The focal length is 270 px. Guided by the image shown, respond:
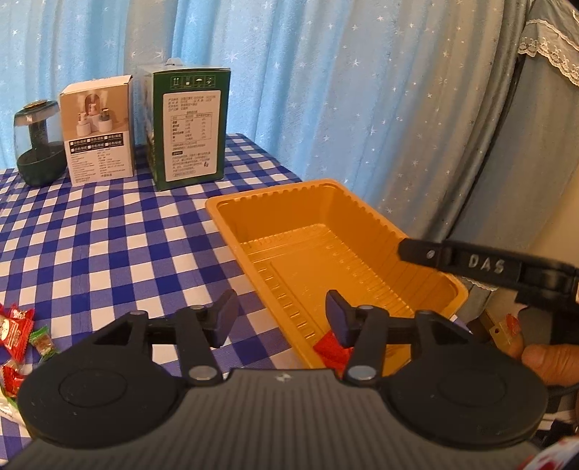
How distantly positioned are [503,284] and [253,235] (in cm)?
30.9

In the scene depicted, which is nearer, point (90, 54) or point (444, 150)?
point (90, 54)

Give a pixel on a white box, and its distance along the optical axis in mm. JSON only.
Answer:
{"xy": [97, 130], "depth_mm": 363}

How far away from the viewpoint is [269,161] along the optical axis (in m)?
0.570

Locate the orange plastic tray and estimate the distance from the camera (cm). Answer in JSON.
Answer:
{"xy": [276, 210], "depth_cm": 37.5}

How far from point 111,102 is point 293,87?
0.523 metres

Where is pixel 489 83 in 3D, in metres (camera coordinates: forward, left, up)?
(0.739, -0.810, 0.601)

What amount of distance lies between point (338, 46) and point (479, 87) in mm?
599

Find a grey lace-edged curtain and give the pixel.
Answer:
(508, 126)

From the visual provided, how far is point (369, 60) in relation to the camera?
0.670m

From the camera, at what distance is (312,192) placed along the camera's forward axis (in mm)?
402

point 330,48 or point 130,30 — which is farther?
point 330,48

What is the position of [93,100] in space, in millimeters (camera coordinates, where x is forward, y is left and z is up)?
(328, 330, 226)

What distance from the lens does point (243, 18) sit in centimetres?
50.9

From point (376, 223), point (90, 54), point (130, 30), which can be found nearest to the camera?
point (376, 223)

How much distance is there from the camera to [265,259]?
0.349m

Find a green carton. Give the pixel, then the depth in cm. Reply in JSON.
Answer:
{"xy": [188, 126], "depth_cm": 38.5}

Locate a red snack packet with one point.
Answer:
[328, 348]

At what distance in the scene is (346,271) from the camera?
0.358 m

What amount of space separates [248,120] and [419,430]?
2.569 ft

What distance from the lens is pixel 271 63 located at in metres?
0.671

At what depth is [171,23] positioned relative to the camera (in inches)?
17.70
